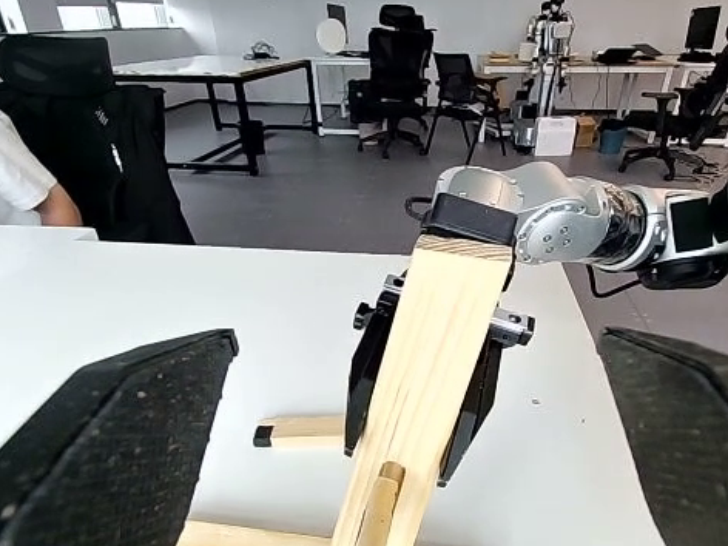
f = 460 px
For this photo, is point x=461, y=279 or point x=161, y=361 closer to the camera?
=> In the depth comparison of point x=461, y=279 and point x=161, y=361, the closer one is point x=161, y=361.
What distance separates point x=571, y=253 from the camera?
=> Point x=571, y=253 lies at roughly 0.309 metres from the camera.
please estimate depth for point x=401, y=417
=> The camera is separated from point x=401, y=417 by 0.180 metres.
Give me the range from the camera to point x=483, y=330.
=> The distance between the camera and point x=483, y=330 comes out to 0.167 metres.
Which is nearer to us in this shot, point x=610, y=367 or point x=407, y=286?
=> Measured from the camera, the closer of point x=610, y=367 and point x=407, y=286 is point x=610, y=367.
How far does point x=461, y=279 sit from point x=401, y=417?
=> The direct distance between point x=401, y=417 and point x=461, y=279 works out to 0.060 metres.
